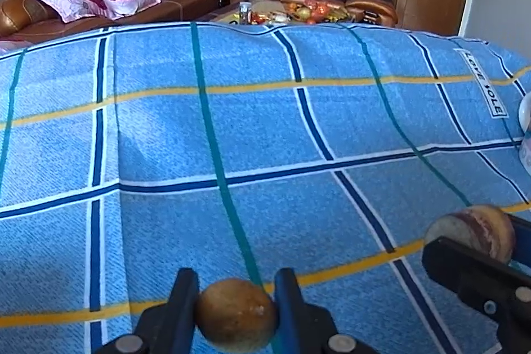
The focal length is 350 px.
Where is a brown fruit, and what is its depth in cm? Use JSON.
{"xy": [234, 313], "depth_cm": 10.1}
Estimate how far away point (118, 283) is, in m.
0.154
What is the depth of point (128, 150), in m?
0.220
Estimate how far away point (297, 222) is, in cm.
19.1
